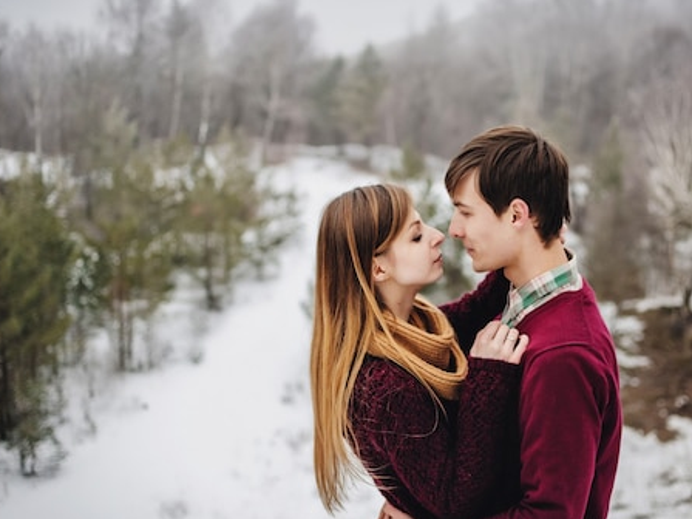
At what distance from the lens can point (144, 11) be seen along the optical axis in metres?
7.37

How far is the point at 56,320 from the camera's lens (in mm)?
5066

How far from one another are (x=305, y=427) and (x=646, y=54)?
12545 mm

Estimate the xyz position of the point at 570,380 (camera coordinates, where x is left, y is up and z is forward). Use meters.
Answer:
(-0.49, -0.26, 1.15)

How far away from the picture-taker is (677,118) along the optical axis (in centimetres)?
806

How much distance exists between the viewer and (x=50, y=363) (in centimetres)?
497

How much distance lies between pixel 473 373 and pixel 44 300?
15.1 ft

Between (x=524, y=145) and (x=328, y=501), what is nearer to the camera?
(x=524, y=145)

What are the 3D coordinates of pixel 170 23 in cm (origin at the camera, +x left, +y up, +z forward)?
(263, 357, 857)

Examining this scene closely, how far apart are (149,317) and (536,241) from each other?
6603mm

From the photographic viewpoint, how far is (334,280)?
153 cm

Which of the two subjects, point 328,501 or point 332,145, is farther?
point 332,145

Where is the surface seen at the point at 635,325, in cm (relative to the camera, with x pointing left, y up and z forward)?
(-483, -109, 879)

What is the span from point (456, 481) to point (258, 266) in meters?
10.3

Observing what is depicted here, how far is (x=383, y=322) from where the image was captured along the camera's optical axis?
1.46 m

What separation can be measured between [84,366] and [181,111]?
5.82 metres

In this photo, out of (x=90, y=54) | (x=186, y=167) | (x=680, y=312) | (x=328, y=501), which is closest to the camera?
(x=328, y=501)

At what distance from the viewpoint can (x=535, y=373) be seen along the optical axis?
1.19 meters

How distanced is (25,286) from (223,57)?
26.8ft

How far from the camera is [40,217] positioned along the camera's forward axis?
510 centimetres

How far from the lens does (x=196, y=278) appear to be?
9619 millimetres

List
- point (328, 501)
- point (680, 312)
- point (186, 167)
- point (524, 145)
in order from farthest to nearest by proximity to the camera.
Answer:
point (186, 167)
point (680, 312)
point (328, 501)
point (524, 145)

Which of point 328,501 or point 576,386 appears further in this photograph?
point 328,501
